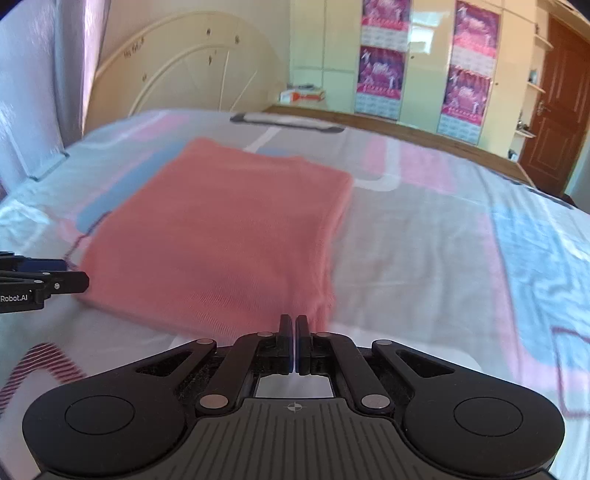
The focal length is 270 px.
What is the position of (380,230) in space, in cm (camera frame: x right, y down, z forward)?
(8.8, -2.8, 27.6)

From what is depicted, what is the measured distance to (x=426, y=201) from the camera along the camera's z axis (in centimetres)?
32.2

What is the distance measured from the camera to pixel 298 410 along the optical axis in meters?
0.06

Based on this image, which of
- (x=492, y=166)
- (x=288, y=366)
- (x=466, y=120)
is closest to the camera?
(x=288, y=366)

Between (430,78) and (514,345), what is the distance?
92.20 inches

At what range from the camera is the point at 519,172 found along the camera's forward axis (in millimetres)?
1321

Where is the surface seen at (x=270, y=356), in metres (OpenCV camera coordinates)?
(-0.009, 0.035, 0.091)

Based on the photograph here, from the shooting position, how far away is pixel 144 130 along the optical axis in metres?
0.50

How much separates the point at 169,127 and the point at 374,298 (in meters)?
0.55

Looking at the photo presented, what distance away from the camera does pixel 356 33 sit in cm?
163.3

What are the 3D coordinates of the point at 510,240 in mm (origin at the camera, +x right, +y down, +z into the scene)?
(277, -21, 274)

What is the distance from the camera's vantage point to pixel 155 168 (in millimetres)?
377

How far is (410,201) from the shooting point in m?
0.32

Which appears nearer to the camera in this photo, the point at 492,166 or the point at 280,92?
the point at 492,166

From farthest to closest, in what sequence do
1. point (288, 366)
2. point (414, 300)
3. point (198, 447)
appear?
point (414, 300) > point (288, 366) > point (198, 447)

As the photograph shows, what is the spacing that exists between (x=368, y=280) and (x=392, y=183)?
0.597 feet

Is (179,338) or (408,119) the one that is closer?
(179,338)

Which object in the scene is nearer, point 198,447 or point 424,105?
point 198,447

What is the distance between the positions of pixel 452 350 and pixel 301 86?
2.44 meters

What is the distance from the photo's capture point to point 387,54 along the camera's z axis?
168.1cm

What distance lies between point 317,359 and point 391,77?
241.9 cm

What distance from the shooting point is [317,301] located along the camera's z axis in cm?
16.8

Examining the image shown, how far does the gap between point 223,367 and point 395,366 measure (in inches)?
1.94
